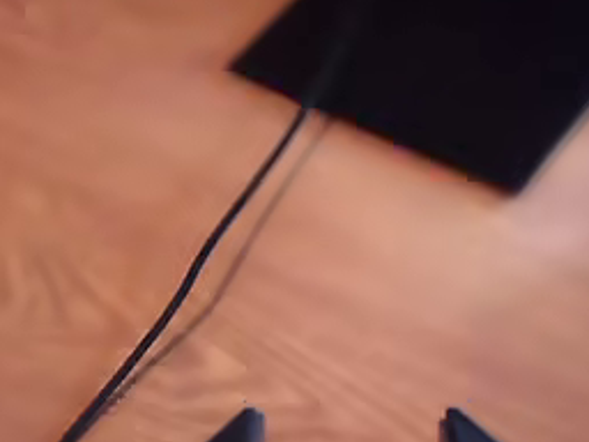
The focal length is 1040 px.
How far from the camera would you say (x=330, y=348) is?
1.429ft

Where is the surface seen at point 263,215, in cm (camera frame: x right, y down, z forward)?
(-1.5, -0.3, 49.4)

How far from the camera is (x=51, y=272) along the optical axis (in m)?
0.508

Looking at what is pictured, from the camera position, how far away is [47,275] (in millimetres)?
508

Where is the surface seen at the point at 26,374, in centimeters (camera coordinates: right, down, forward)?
(-12.0, 6.9, 47.4)

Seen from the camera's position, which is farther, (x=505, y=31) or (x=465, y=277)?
(x=505, y=31)

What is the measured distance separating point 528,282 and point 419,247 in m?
0.051

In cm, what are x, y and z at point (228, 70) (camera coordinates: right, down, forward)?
(-3.5, -8.2, 56.7)

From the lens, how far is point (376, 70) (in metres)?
0.529

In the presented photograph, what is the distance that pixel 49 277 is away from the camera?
507mm

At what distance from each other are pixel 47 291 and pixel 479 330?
0.209m

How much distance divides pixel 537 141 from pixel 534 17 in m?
0.085

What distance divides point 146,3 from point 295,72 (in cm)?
13.0

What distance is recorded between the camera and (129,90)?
0.580 metres

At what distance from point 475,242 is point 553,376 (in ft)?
0.243

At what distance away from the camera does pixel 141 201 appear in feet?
1.714

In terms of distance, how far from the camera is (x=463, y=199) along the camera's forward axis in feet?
1.533

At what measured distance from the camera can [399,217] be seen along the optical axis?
1.544 feet

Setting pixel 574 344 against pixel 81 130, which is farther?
pixel 81 130

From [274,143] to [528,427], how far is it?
202mm
